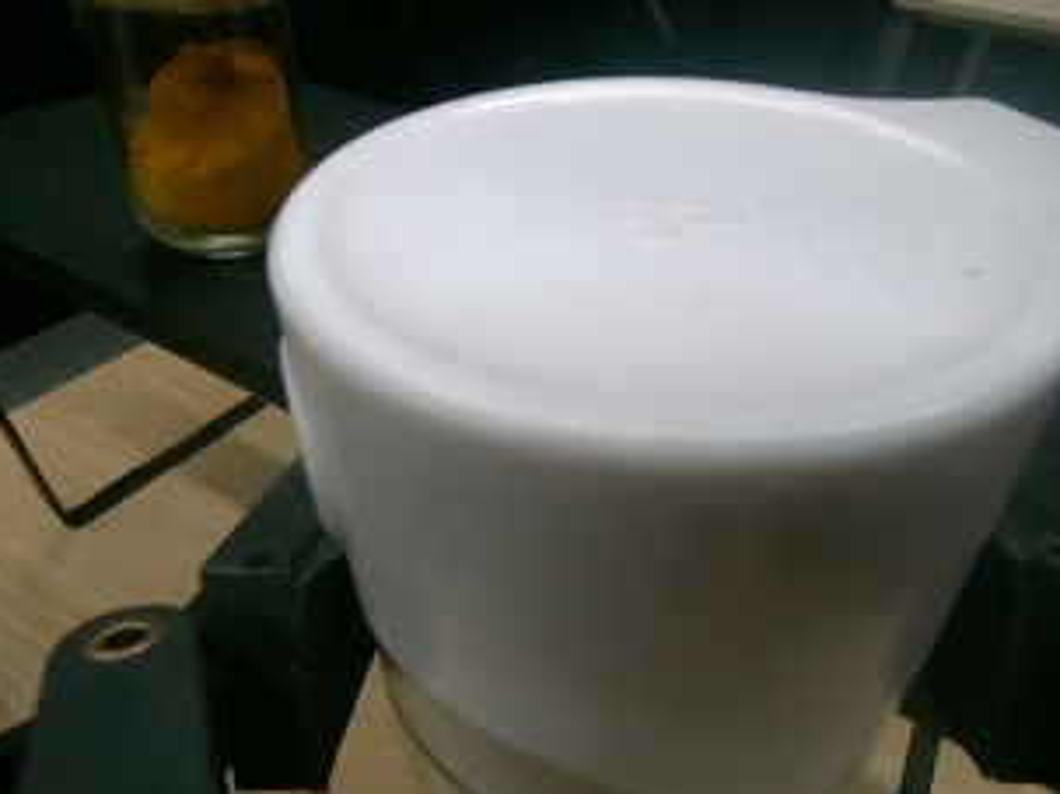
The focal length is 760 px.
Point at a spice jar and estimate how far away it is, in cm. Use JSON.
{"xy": [194, 57], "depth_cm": 20.1}
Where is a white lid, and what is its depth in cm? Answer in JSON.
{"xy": [631, 260], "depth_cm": 6.1}
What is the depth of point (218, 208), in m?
0.22
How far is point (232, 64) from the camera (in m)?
0.21
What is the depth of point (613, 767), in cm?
6.6
